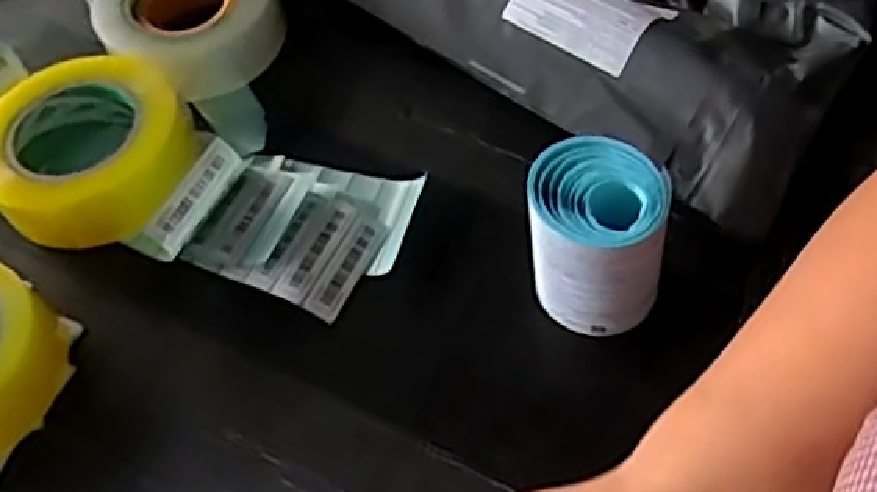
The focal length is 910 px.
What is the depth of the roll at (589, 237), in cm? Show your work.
Opposite edges: (597, 135), (597, 338)
Actual size ≈ 11.6 cm
Size in pixels = 338 − 135 = 203 px
Distance from the camera = focal length × actual size / size in pixels = 910 × 11.6 / 203 = 52.0 cm
